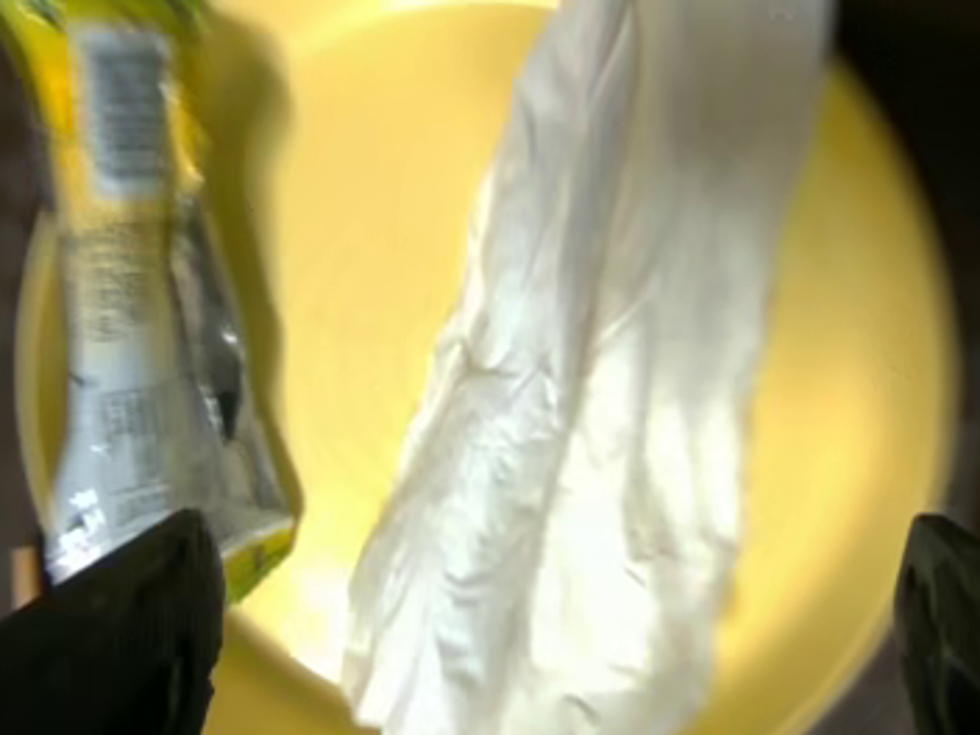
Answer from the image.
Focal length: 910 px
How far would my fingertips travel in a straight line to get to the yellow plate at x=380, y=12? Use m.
Close to 0.140 m.
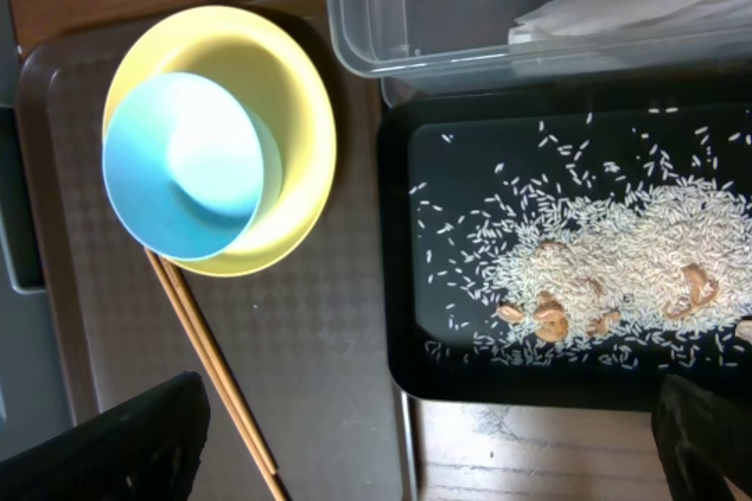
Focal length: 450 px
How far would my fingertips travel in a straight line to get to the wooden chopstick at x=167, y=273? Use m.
Close to 0.327 m.
